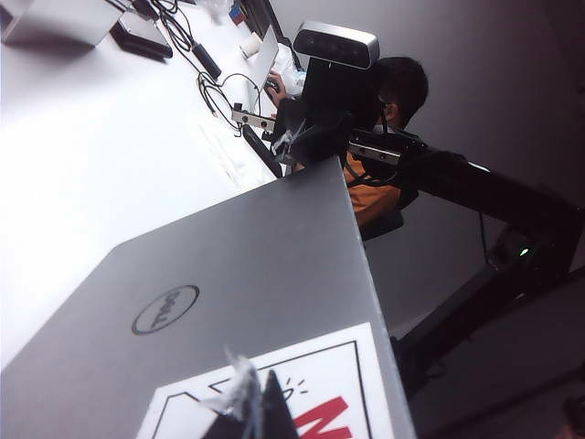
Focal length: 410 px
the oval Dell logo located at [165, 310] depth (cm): 23.0
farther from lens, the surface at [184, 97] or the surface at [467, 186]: surface at [184, 97]
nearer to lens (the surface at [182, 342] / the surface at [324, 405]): surface at [324, 405]
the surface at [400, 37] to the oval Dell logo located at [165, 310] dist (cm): 291.8
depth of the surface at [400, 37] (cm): 275.7
